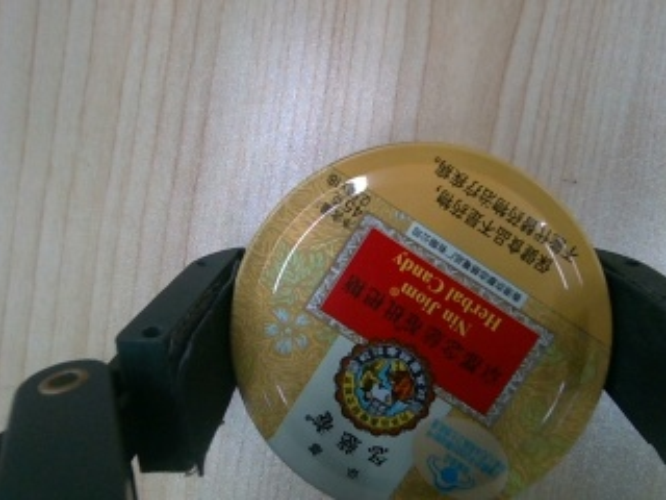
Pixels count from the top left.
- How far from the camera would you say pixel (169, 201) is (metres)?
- Close to 0.110 m.
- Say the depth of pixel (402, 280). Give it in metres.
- Close to 0.070 m.
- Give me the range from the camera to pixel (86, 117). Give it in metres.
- I'd estimate 0.111 m.
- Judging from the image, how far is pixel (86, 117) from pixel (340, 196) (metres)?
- Around 0.076 m.
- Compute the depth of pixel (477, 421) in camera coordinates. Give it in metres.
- 0.071 m from the camera.
